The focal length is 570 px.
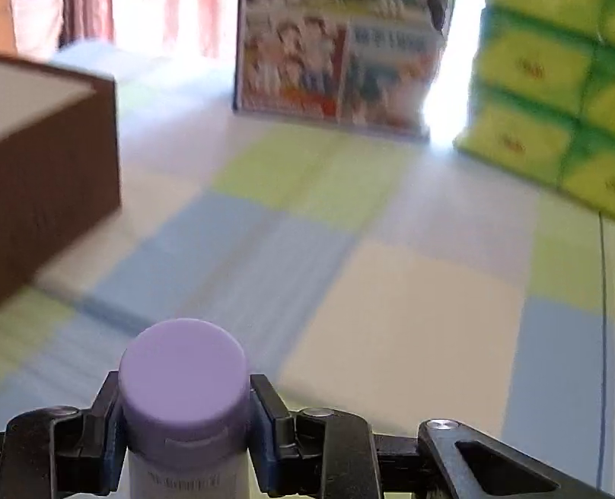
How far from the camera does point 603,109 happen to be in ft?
1.675

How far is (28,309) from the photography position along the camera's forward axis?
0.356 metres

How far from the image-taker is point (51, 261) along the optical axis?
39.1 cm

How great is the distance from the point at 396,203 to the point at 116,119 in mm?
259

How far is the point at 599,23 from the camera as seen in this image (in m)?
0.476

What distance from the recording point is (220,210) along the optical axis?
476 millimetres

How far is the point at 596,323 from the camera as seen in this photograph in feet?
1.383

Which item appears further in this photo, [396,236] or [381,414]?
[396,236]

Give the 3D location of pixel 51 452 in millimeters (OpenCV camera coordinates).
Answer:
(-36, 30, 73)

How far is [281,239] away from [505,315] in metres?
0.187

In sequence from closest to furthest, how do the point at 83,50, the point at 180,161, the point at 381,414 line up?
the point at 381,414
the point at 180,161
the point at 83,50

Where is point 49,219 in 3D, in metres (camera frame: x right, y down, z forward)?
(-0.182, -0.022, 0.372)

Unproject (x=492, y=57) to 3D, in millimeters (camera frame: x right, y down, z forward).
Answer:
(201, -197, 552)

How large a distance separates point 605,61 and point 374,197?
0.279 m

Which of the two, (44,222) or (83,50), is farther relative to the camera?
(83,50)

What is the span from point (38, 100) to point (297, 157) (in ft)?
0.836

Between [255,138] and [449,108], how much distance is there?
22.4cm

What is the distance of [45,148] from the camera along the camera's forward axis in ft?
1.128

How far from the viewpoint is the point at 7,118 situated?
45.8 centimetres

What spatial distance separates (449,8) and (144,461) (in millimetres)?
543

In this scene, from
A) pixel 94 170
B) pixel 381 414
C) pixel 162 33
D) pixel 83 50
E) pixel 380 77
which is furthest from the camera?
pixel 162 33

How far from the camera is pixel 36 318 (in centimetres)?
35.1

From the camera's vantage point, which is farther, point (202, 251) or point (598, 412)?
point (202, 251)
